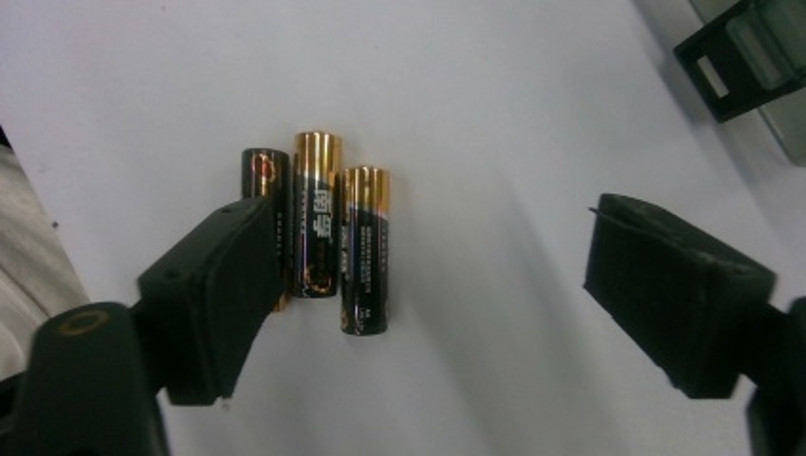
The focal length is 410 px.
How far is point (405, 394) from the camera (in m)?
0.131
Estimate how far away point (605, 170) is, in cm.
12.9
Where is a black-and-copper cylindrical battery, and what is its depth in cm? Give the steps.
Position in the image: (365, 179)
Edge pixels: (363, 333), (366, 168)
Size in the image = sqrt((366 - 363)^2 + (333 - 168)^2) = 165 px
Actual size ≈ 4.8 cm
Distance = focal length * actual size / size in the image = 410 * 4.8 / 165 = 11.9 cm
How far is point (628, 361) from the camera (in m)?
0.127
